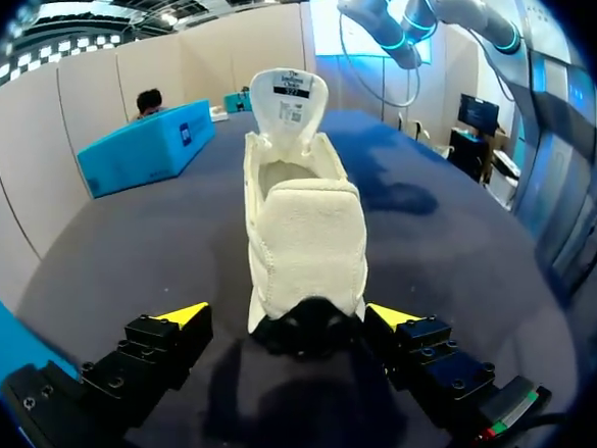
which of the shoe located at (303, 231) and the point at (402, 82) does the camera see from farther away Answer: point at (402, 82)
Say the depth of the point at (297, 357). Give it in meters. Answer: 0.135
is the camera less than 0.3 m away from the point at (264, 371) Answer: yes
